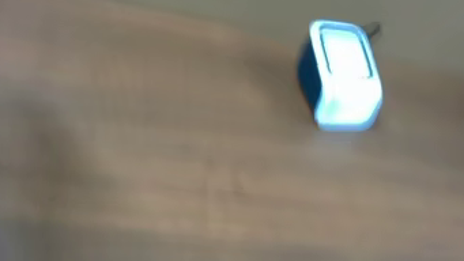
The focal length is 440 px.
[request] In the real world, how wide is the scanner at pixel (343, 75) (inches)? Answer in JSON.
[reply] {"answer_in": 4.3}
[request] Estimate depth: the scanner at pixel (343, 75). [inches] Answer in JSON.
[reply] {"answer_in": 22.3}
